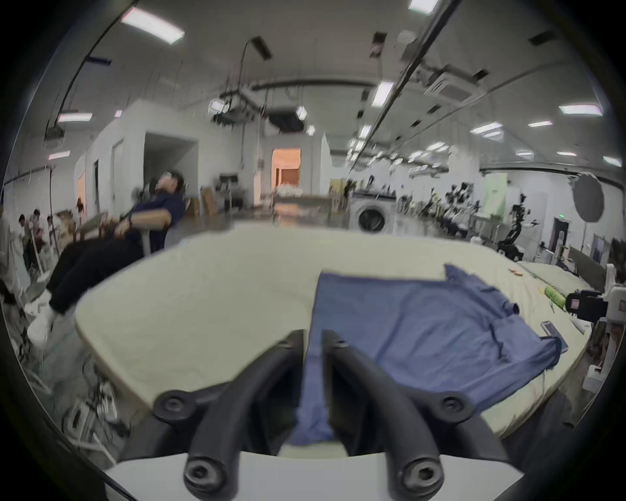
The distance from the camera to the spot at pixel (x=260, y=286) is 0.5 m.
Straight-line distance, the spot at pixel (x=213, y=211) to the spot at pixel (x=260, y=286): 5.7 m.
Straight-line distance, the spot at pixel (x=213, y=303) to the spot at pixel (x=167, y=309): 0.1 m.
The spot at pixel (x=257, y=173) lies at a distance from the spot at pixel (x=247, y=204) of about 1.2 m.
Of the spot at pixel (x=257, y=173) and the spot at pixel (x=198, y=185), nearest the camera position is the spot at pixel (x=198, y=185).
